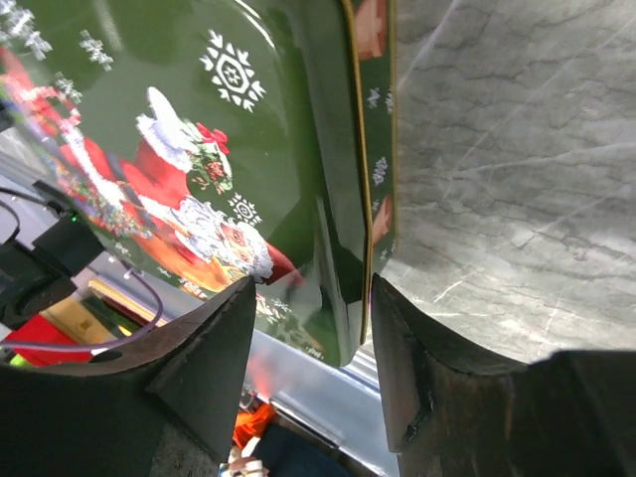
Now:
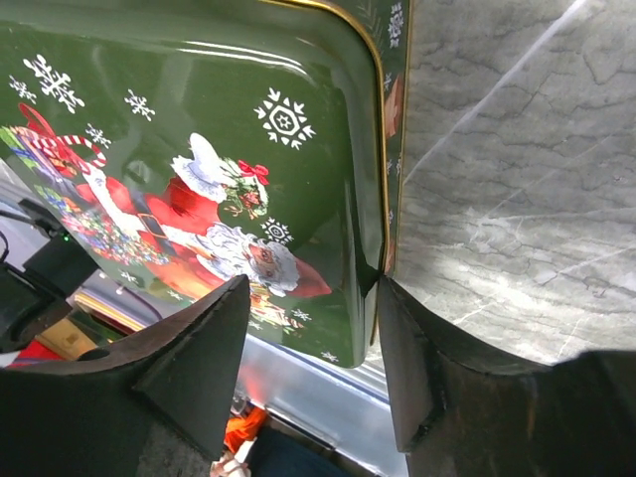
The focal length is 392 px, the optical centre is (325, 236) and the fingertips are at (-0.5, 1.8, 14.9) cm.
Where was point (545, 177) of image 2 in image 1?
[510, 115]
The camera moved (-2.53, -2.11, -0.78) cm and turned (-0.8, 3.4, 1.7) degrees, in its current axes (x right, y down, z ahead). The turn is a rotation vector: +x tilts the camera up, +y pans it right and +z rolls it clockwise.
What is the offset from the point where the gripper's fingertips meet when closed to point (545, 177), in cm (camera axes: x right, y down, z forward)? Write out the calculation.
In image 1: (510, 115)
Lens distortion: small
With the camera's turn undone = (510, 115) rotated by (0.8, -3.4, -1.7) degrees = (479, 107)
Shift in y = 107 − 177 = -70 px
Pixels from centre = 107 − 236 = -129 px
Depth = (focal length × move down − pixels from centre × move ahead) ÷ shift = (392 × (-2.11) − (-129) × (-0.78)) ÷ (-70) = (-827.12 − 100.62) ÷ (-70) = -927.74 ÷ (-70) = 13.3 cm
Right of the camera = (x − centre x) × depth ÷ focal length = (545 − 325) × 13.3 ÷ 392 = 7.5 cm
Down from the camera = (y − centre y) × depth ÷ focal length = (177 − 236) × 13.3 ÷ 392 = -2.0 cm
Offset = (right, down, depth) − fingertips = (7.5, -2.0, 13.3) − (-0.5, 1.8, 14.9) = (8.0, -3.8, -1.6) cm
Between the fingers? no
